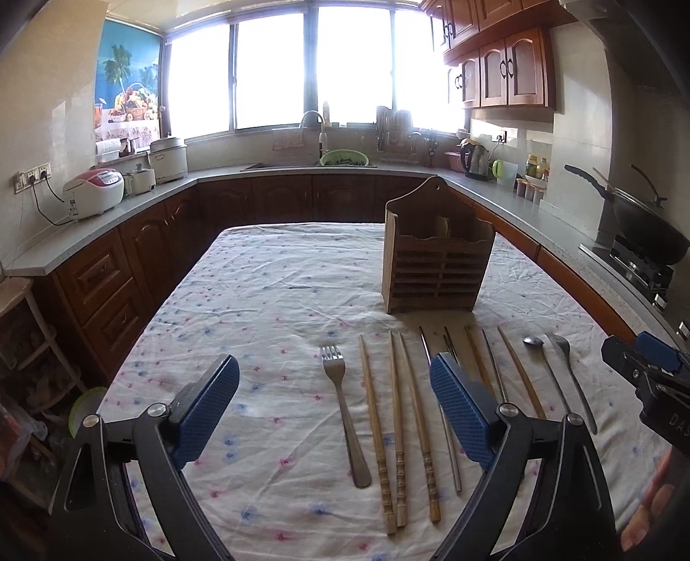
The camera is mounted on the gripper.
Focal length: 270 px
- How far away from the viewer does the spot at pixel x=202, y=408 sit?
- Its depth is about 72 mm.
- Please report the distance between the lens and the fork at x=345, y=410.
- It's 240 mm away.
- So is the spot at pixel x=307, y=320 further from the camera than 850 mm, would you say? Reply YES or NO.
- NO
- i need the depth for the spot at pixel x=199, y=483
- 159 mm from the camera.
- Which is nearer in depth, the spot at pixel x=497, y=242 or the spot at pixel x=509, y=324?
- The spot at pixel x=509, y=324 sits closer.
